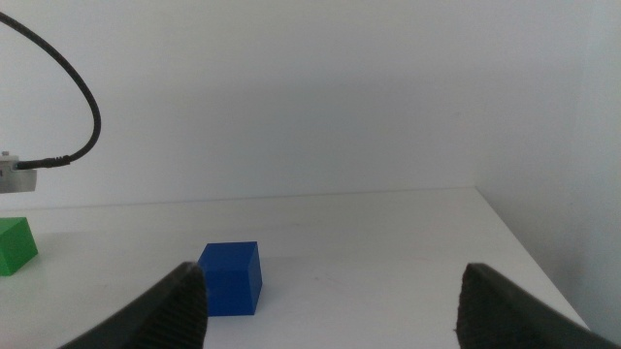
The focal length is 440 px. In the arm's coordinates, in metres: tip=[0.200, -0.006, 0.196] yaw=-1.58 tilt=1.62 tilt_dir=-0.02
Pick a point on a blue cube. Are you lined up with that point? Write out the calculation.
Blue cube: at (229, 263)
Going straight down, the gripper lands: below the image
Gap right in the image ~ -0.090 m
Gap up in the image ~ 0.256 m
Image right, in the arm's axes = (cos(yaw), sin(yaw)) = (cos(-1.58), sin(-1.58)) = (-0.009, -1.000)
Image up, in the arm's axes = (-sin(yaw), cos(yaw)) = (1.000, -0.009)
Move = gap right * image right + gap up * image up = -0.090 * (-0.009, -1.000) + 0.256 * (1.000, -0.009) = (0.257, 0.088) m
Goal = tip + move = (0.200, -0.006) + (0.257, 0.088) = (0.457, 0.082) m
Distance to move = sqrt(0.257**2 + 0.088**2) = 0.272 m
Lined up (within 0.02 m)? 0.272 >= 0.02, so no
